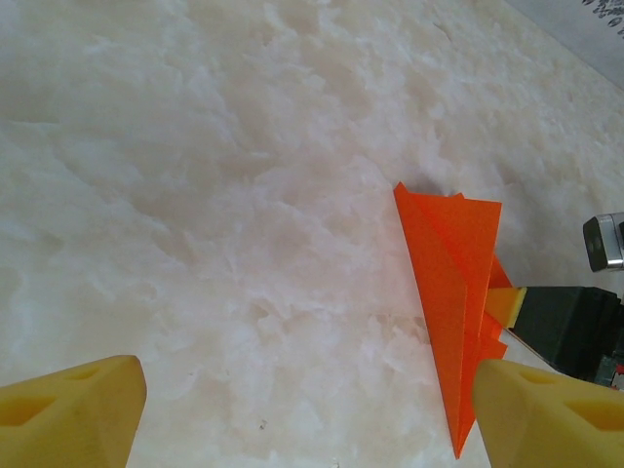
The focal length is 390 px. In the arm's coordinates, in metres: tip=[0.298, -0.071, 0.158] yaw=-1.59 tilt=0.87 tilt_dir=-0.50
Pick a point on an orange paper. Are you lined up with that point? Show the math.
Orange paper: pixel (449, 231)
Spot straight below the gripper: (183, 361)
Offset right in the image ≈ 0.176 m
Offset up in the image ≈ 0.092 m
Image right, in the arm's axes = (cos(yaw), sin(yaw)) = (cos(-1.59), sin(-1.59)) = (-0.019, -1.000)
Image up, in the arm's axes = (-sin(yaw), cos(yaw)) = (1.000, -0.019)
Move = offset right * image right + offset up * image up = 0.176 * (-0.019, -1.000) + 0.092 * (1.000, -0.019) = (0.089, -0.178) m
Target = tip + move = (0.298, -0.071) + (0.089, -0.178) = (0.387, -0.249) m
Distance to move = sqrt(0.089^2 + (-0.178)^2) = 0.199 m
Lined up (within 0.02 m)? 0.199 >= 0.02, so no
